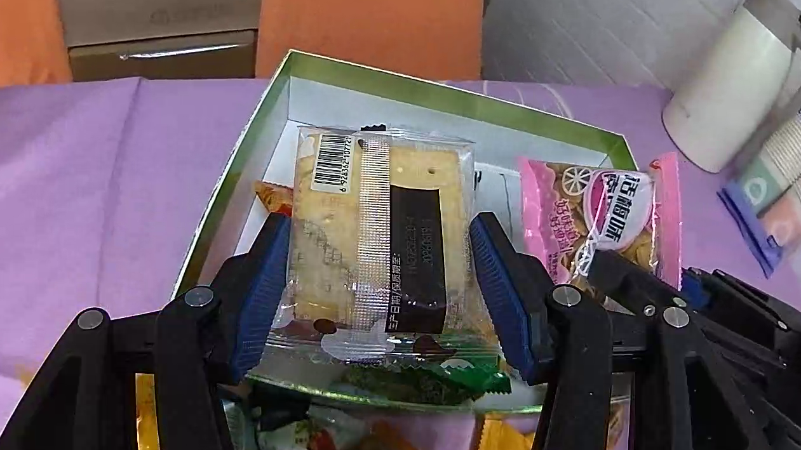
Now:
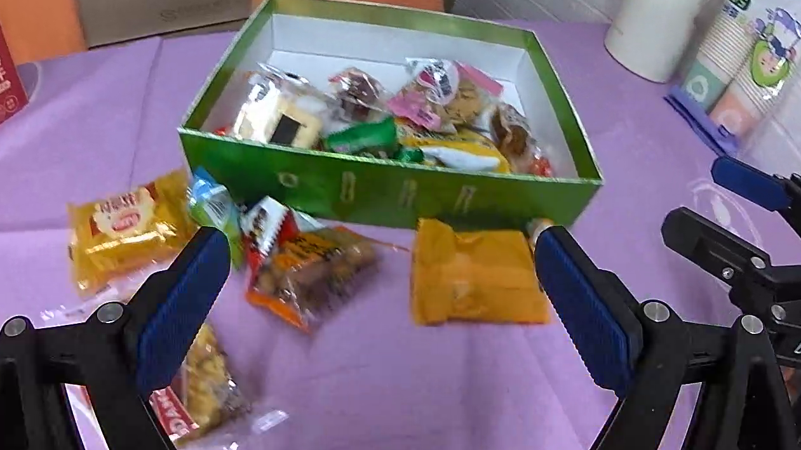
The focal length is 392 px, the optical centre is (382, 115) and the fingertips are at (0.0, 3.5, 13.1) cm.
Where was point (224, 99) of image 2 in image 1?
[228, 217]
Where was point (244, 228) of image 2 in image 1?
[263, 449]
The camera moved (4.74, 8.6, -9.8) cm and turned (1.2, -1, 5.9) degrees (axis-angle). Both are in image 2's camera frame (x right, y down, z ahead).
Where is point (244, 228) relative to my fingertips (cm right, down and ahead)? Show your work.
Match in image 1: (263, 449)
Lens distortion: too large to triangulate
Depth by eye ≈ 21.6 cm
Right of the camera ≈ -8.2 cm
Down from the camera ≈ 6.7 cm
Offset = (right, down, depth) - fingertips = (-8.2, 6.7, 21.6) - (0.0, 3.5, 13.1) = (-8.2, 3.2, 8.5) cm
If I closed now, would that point be between the fingertips? no
